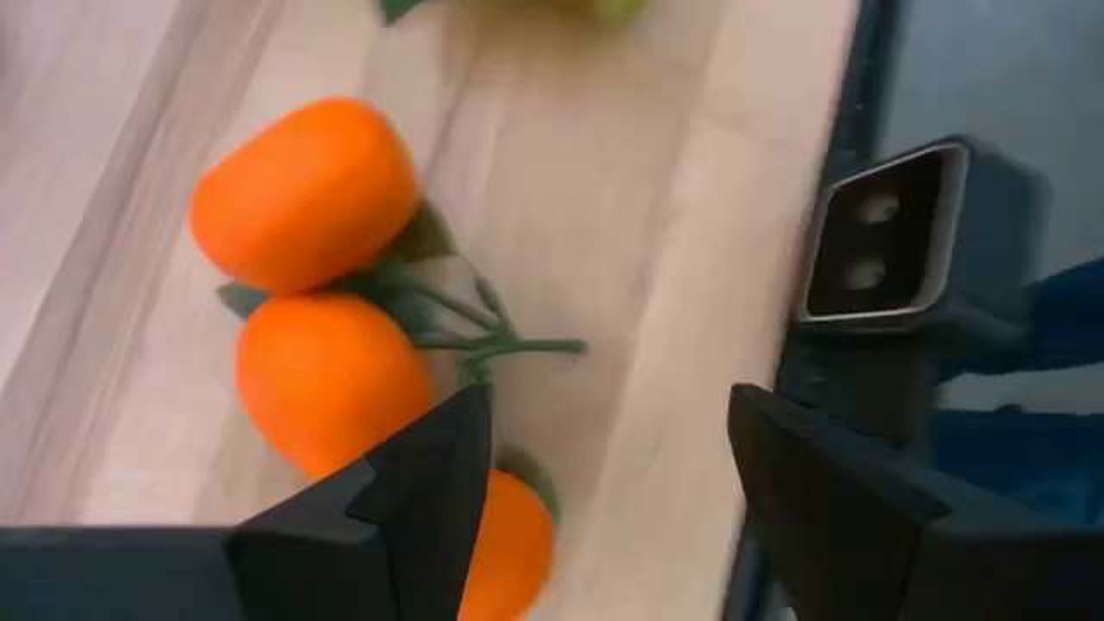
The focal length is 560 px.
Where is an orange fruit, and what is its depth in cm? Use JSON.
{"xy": [307, 197], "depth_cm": 9.6}
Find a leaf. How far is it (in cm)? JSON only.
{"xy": [423, 242], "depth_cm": 14.7}
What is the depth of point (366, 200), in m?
0.101
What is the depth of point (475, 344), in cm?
14.6
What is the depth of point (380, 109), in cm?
14.8
